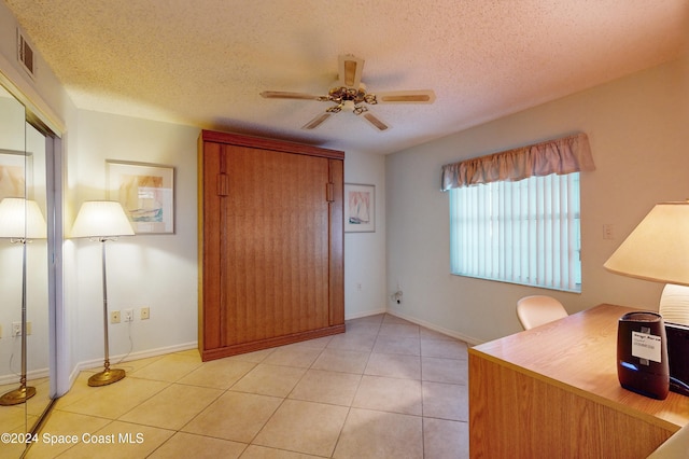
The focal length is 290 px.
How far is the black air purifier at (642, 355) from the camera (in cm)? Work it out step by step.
Opposite edges: (639, 310), (644, 396)
Actual size ≈ 28.0 cm
Size in pixels = √((644 − 639)² + (396 − 310)²) = 86 px
Distance = focal length × actual size / size in pixels = 290 × 28.0 / 86 = 94.4 cm
